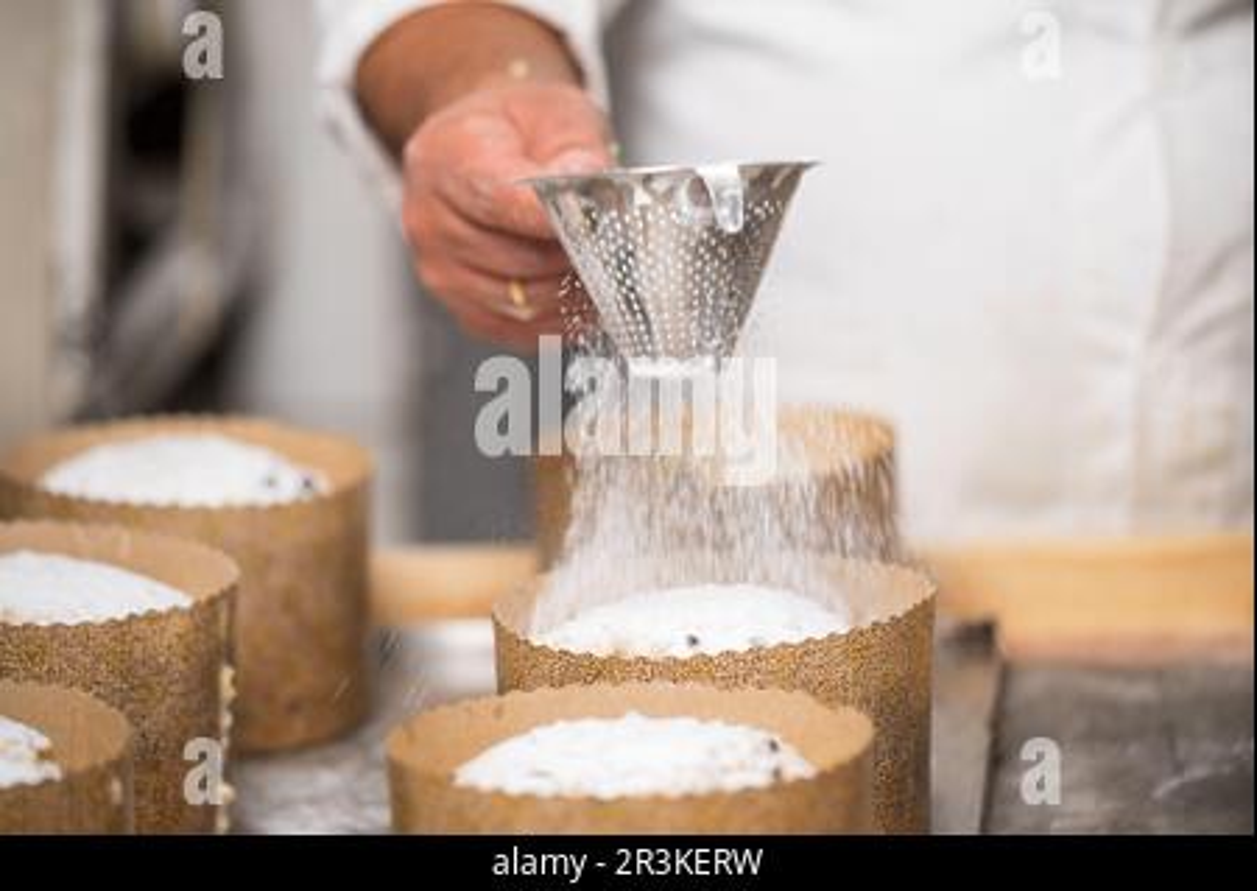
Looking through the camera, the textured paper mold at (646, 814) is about 1.30 meters away.
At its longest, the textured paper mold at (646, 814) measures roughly 0.18 meters.
